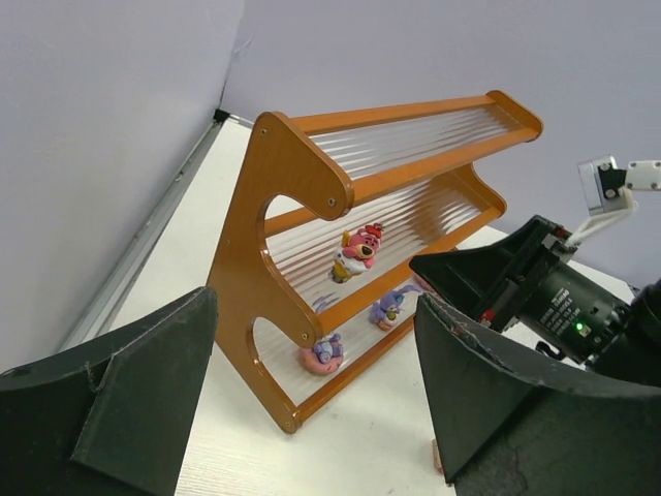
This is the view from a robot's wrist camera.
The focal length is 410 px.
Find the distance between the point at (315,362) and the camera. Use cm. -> 51.0 centimetres
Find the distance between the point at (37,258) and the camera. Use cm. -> 33.5 centimetres
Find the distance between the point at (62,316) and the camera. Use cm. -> 43.9 centimetres
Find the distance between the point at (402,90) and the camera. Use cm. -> 81.2 centimetres
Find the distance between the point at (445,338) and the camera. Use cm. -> 11.0 centimetres
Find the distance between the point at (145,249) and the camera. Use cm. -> 58.4 centimetres
